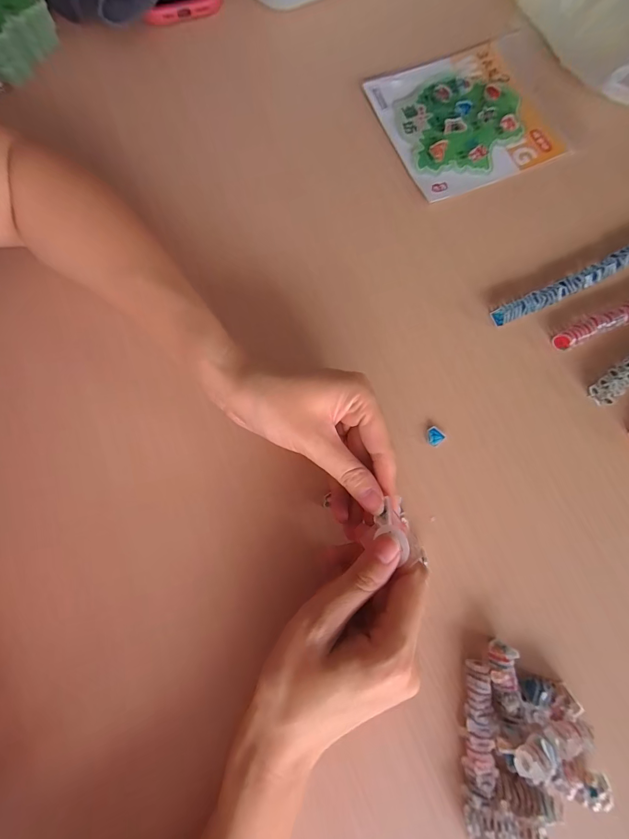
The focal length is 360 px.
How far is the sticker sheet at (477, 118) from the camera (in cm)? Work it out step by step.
Opposite edges: (367, 100), (527, 41)
True size ≈ 15.0 cm
Size in the image = sqrt((527 - 367)^2 + (100 - 41)^2) = 171 px
Distance = focal length * true size / size in the image = 360 * 15.0 / 171 = 31.6 cm
